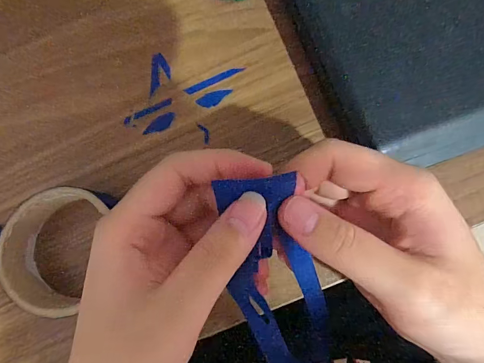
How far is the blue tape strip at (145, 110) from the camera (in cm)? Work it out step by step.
Edges: (123, 122), (172, 100)
Physical size: about 4.1 cm
Apparent size = sqrt((172 - 123)^2 + (122 - 100)^2) = 54 px
Focal length: about 340 px
Depth = focal length * physical size / apparent size = 340 * 4.1 / 54 = 25.8 cm
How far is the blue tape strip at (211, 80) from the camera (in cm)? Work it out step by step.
Edges: (186, 93), (241, 68)
Physical size: about 4.6 cm
Apparent size = sqrt((241 - 186)^2 + (93 - 68)^2) = 60 px
Depth = focal length * physical size / apparent size = 340 * 4.6 / 60 = 26.1 cm
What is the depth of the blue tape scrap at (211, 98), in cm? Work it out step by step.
Edges: (195, 102), (232, 91)
Physical size: about 2.9 cm
Apparent size = sqrt((232 - 195)^2 + (102 - 91)^2) = 39 px
Depth = focal length * physical size / apparent size = 340 * 2.9 / 39 = 25.3 cm
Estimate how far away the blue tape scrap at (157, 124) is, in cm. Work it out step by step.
Edges: (143, 131), (174, 118)
Physical size: about 2.6 cm
Apparent size = sqrt((174 - 143)^2 + (131 - 118)^2) = 34 px
Depth = focal length * physical size / apparent size = 340 * 2.6 / 34 = 26.0 cm
